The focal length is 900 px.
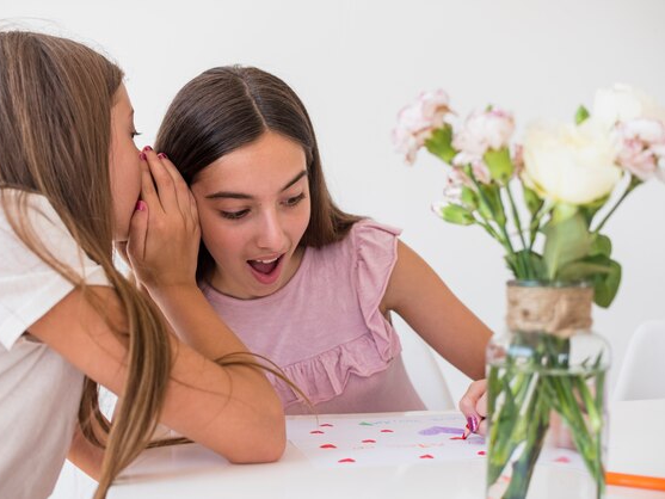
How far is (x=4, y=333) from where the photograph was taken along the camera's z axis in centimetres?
89

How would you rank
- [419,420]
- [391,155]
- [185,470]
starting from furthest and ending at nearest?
[391,155]
[419,420]
[185,470]

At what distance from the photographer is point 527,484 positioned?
71 centimetres

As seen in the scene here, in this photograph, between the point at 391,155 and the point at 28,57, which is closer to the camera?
the point at 28,57

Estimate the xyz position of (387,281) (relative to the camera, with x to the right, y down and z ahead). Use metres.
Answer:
(0.09, 0.05, 1.56)

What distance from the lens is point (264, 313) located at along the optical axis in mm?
1581

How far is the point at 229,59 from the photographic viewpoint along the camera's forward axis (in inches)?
106

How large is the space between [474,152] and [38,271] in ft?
1.57

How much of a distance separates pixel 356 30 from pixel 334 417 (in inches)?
69.5

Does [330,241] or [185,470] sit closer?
[185,470]

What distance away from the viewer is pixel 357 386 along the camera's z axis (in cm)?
155

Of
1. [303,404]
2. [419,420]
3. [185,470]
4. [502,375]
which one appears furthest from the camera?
[303,404]

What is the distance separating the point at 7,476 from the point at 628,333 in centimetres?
246

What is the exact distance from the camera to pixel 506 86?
2910mm

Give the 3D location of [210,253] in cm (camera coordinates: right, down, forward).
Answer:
(-20, 1, 150)

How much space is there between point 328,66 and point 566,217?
2181 millimetres

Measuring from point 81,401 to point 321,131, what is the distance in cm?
175

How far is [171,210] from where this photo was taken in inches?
49.7

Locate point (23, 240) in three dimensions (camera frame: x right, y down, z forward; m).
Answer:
(-0.31, -0.01, 0.90)

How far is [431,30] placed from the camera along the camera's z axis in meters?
2.83

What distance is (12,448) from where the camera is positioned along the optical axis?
98 centimetres

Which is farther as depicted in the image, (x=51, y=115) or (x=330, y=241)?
(x=330, y=241)

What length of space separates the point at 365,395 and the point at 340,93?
1.41 meters
